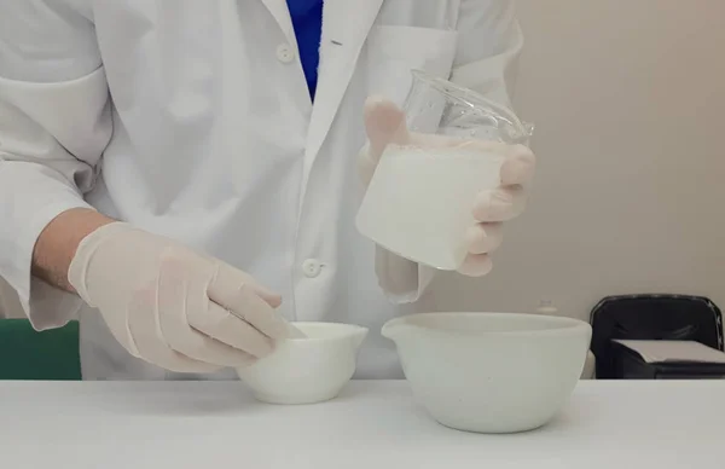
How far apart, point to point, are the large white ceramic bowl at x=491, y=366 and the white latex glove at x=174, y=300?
26.3 cm

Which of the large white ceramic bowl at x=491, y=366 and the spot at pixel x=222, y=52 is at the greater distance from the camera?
the spot at pixel x=222, y=52

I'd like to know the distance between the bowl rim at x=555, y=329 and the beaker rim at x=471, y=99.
19.9 cm

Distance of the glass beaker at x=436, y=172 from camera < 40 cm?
no

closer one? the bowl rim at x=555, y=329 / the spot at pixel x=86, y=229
the bowl rim at x=555, y=329

